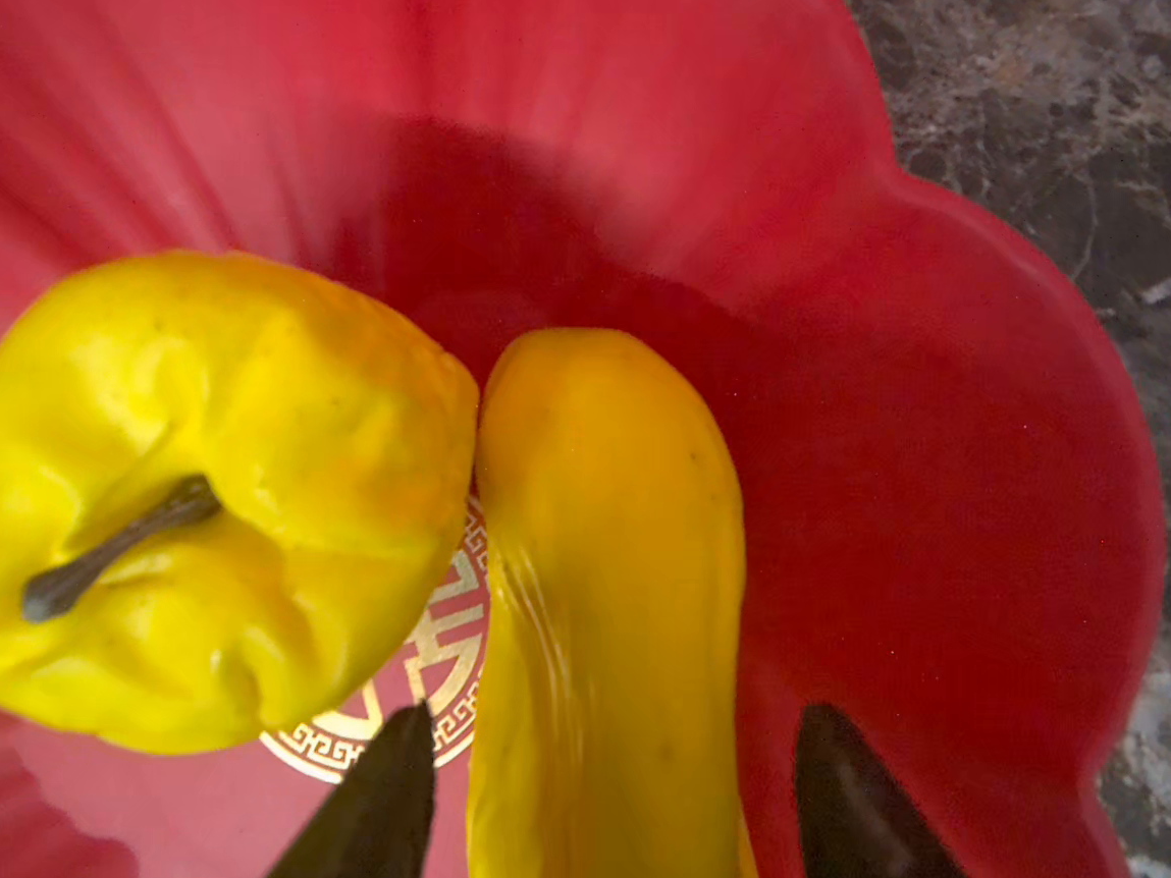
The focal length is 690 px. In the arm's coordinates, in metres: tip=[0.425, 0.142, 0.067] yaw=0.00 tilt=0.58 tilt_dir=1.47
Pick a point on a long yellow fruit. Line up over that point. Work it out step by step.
Long yellow fruit: pixel (601, 523)
Spot straight below the gripper: (603, 736)
Gap right in the picture: about 0.000 m
Gap up in the picture: about 0.027 m
Picture right, in the arm's axes = (cos(yaw), sin(yaw)) = (cos(0.00), sin(0.00)) = (1.000, 0.000)
Picture up, in the arm's axes = (-sin(yaw), cos(yaw)) = (0.000, 1.000)
Move = gap right * picture right + gap up * picture up = 0.000 * (1.000, 0.000) + 0.027 * (0.000, 1.000) = (0.000, 0.027) m
Target = tip + move = (0.425, 0.142) + (0.000, 0.027) = (0.425, 0.169) m
Length of the move = sqrt(0.000^2 + 0.027^2) = 0.027 m
Lined up before the move (within 0.02 m)? 0.027 >= 0.02, so no
